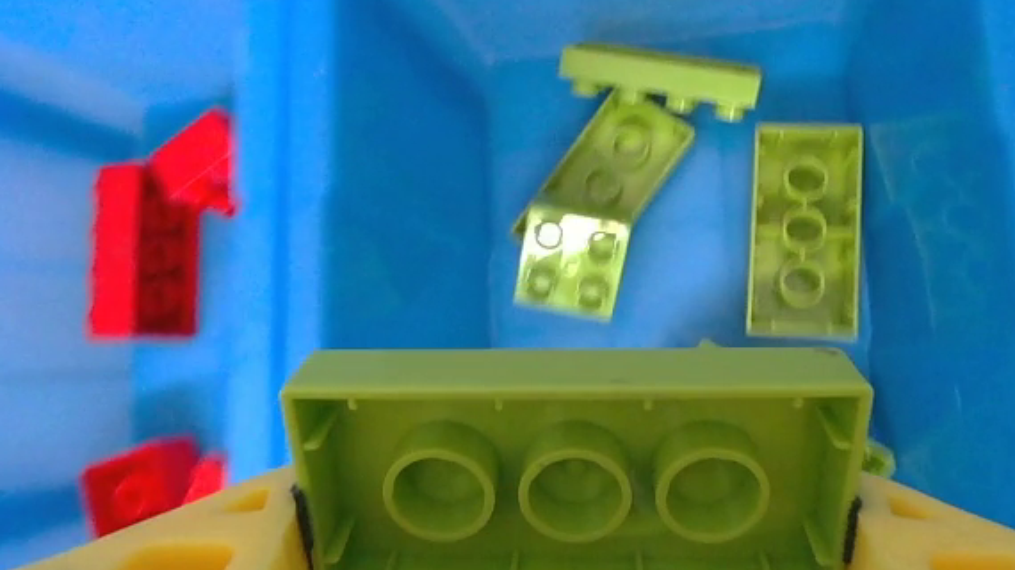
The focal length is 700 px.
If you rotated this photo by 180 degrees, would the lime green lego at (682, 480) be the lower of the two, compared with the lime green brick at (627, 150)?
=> no
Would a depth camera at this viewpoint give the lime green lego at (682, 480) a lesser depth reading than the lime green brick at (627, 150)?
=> yes
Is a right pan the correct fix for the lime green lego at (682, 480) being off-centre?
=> yes
